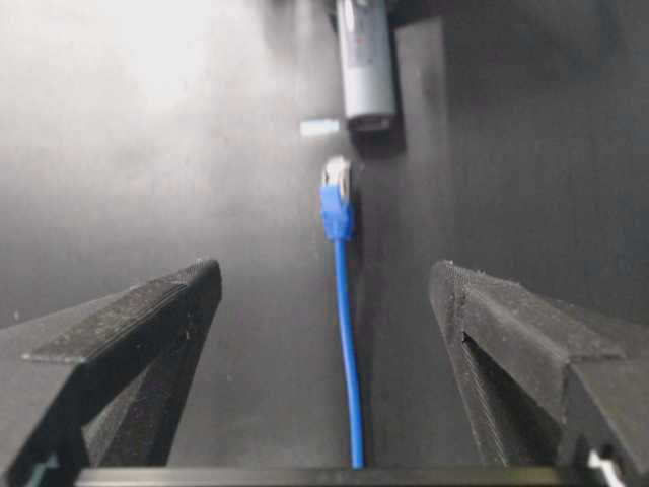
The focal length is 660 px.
Comparing the point at (388, 282) and the point at (165, 285), the more distant object is the point at (388, 282).
The point at (480, 119) is at a depth of 29.8 centimeters.
The estimated depth of the point at (531, 17) from the camera is 30.9 centimeters.
Measured in 3D, the distance from the point at (388, 282) to the point at (480, 119) is 8.6 centimeters.
